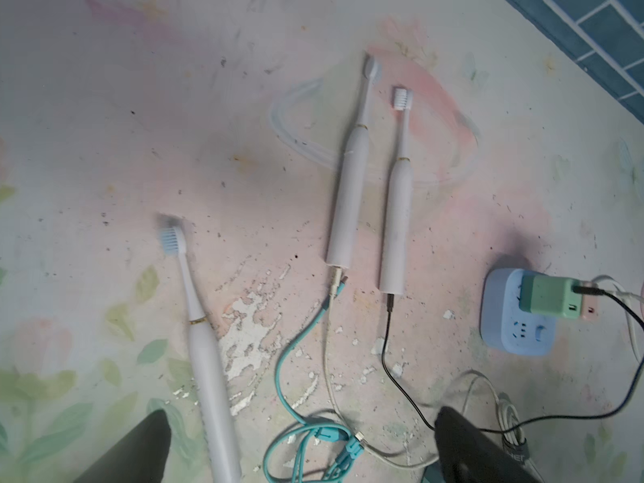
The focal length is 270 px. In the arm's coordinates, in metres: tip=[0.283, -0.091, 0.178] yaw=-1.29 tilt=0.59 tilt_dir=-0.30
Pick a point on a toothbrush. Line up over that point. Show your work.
Toothbrush: at (202, 339)
Going straight down, the gripper lands at: (240, 318)
Gap right in the image ~ -0.033 m
Gap up in the image ~ -0.010 m
Image right, in the arm's axes = (cos(yaw), sin(yaw)) = (cos(-1.29), sin(-1.29)) = (0.277, -0.961)
Image up, in the arm's axes = (-sin(yaw), cos(yaw)) = (0.961, 0.277)
Move = gap right * image right + gap up * image up = -0.033 * (0.277, -0.961) + (-0.010) * (0.961, 0.277) = (-0.019, 0.029) m
Goal = tip + move = (0.283, -0.091) + (-0.019, 0.029) = (0.264, -0.062) m
Length of the move = sqrt((-0.019)**2 + 0.029**2) = 0.035 m
Lined up before moving (within 0.02 m)? 0.035 >= 0.02, so no
